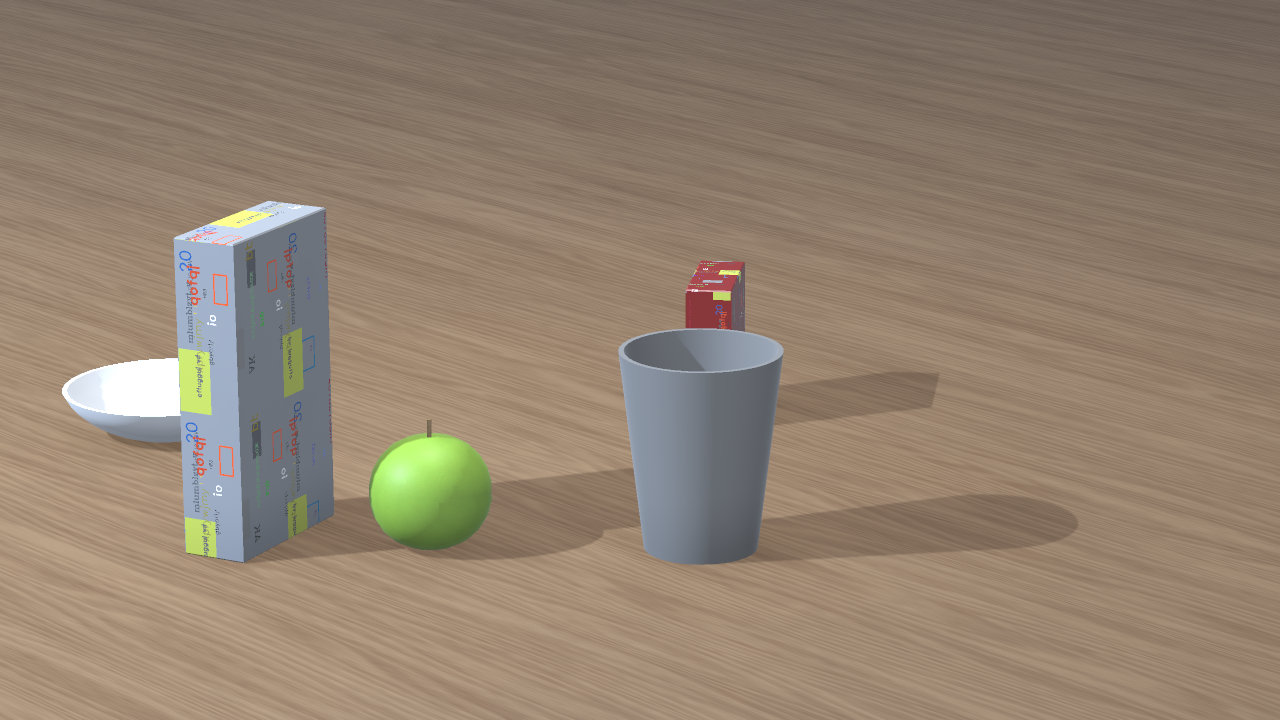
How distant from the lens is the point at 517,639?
6.591 feet

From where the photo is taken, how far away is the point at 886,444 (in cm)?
233.8

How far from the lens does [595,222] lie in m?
2.882

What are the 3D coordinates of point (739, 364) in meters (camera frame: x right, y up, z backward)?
(0.056, -0.003, -2.160)

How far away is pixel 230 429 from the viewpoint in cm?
210.9

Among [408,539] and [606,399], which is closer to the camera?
[408,539]

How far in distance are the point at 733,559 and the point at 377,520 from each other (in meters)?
0.198

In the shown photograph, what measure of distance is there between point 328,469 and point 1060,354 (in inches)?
22.26

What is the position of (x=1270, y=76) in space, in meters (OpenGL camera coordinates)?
(0.553, 0.249, -3.389)

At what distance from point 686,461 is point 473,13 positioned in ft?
5.397

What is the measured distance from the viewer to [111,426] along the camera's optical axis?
2.323 meters

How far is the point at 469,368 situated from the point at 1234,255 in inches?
24.05

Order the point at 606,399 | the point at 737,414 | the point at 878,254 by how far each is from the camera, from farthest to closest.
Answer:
1. the point at 878,254
2. the point at 606,399
3. the point at 737,414

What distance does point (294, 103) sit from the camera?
10.812 ft

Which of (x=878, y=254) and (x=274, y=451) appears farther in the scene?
(x=878, y=254)

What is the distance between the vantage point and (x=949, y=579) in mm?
2098

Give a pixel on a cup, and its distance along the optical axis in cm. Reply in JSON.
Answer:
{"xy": [700, 439], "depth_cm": 209.4}

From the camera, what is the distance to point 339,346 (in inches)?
100.57
